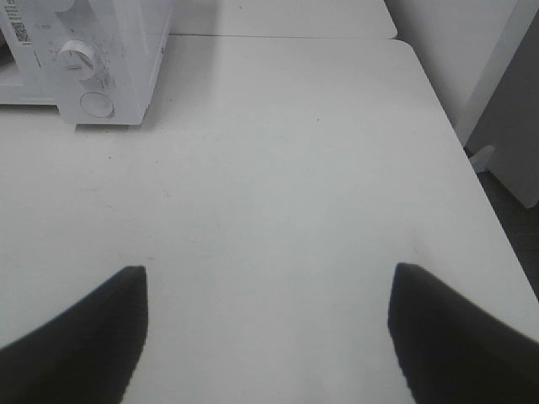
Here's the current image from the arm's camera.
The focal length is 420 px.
[request] Find the distance between the microwave at [81, 56] and the camera.
[reply] about 42.4 cm
[request] how far forward must the claw go to be level with the round button at [96, 104]
[reply] about 39.2 cm
[request] What left-right shift would put the TCP in line with the microwave at [81, 56]?
[reply] left 18.1 cm
[request] What's the gripper-frame vertical offset between the gripper's line and the microwave at [81, 56]?
[reply] up 4.2 cm
